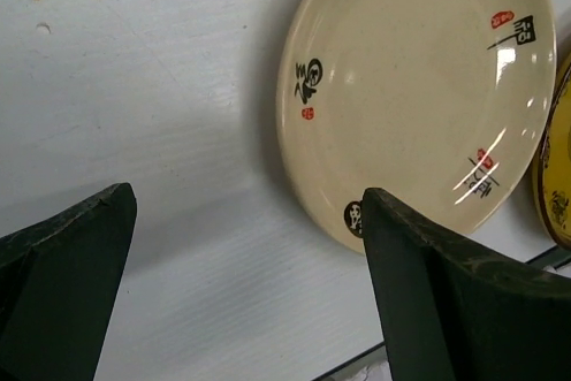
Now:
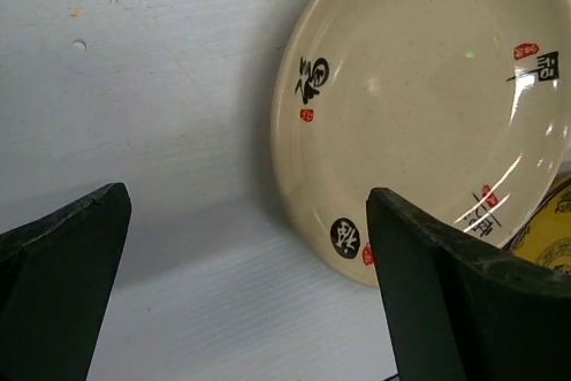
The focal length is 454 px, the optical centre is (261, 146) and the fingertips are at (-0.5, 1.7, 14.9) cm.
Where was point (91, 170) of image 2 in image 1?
[70, 158]
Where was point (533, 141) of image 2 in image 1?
[519, 101]
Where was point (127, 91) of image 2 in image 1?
[95, 74]
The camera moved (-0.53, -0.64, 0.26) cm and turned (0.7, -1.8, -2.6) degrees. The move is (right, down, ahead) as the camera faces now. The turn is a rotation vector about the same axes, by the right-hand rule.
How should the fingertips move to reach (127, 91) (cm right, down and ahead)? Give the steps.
In image 1: (95, 74)
Lens distortion: small
With the camera's turn undone = (95, 74) rotated by (-0.7, 1.8, 2.6) degrees = (115, 73)
Disparity in y = 73 - 91 = -18 px
Pixels from centre = 73 - 146 = -73 px
Depth = (focal length * move down - pixels from centre * move ahead) / disparity = (454 * (-0.64) - (-73) * 0.26) / (-18) = (-290.56 - (-18.98)) / (-18) = -271.58 / (-18) = 15.1 cm
Right of the camera = (x - centre x) * depth / focal length = (127 - 261) * 15.1 / 454 = -4.5 cm
Down from the camera = (y - centre y) * depth / focal length = (91 - 146) * 15.1 / 454 = -1.8 cm
From the fingertips = (right, down, depth) - fingertips = (-4.5, -1.8, 15.1) - (-0.5, 1.7, 14.9) = (-4.0, -3.5, 0.2) cm
Between the fingers? no
